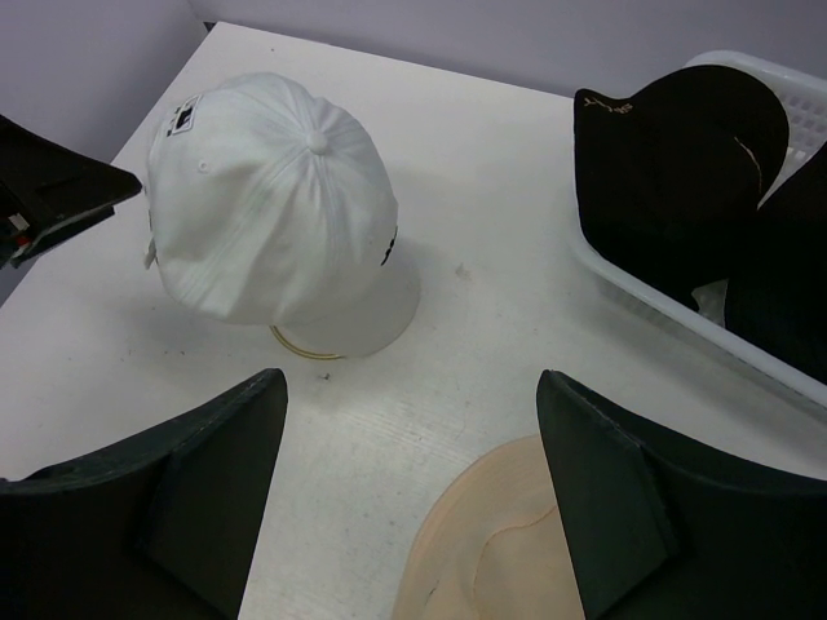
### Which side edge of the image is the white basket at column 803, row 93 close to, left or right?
right

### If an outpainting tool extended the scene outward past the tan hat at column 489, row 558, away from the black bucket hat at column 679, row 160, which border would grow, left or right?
left

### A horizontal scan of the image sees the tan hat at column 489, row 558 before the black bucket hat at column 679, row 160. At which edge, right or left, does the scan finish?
right

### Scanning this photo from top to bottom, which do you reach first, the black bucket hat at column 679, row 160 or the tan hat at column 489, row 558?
the black bucket hat

